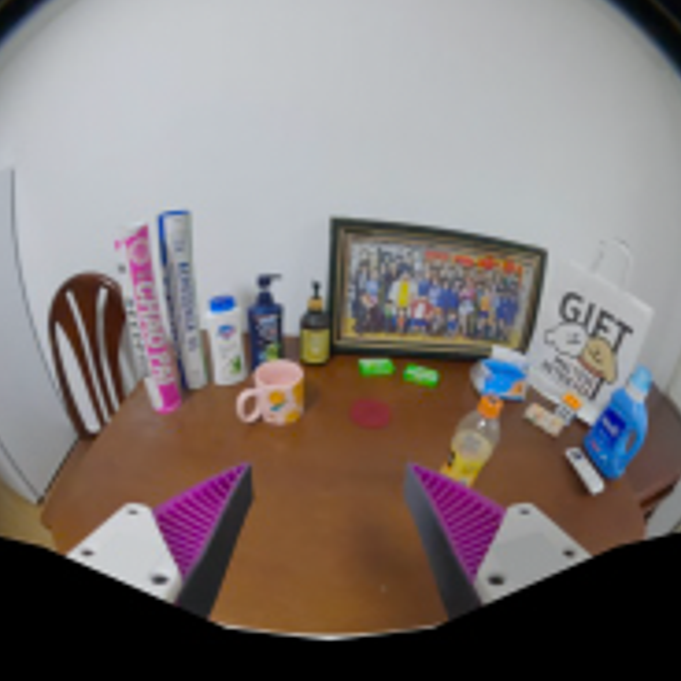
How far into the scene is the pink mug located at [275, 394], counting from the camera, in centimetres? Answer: 58.5 centimetres
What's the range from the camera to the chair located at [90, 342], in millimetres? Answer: 824 millimetres
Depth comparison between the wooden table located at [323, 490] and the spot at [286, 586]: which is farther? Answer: the wooden table located at [323, 490]
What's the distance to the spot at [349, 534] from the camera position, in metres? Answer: 0.421 metres
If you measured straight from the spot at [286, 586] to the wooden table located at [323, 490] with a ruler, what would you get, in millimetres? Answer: 185 millimetres
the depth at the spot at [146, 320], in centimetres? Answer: 51.2 centimetres
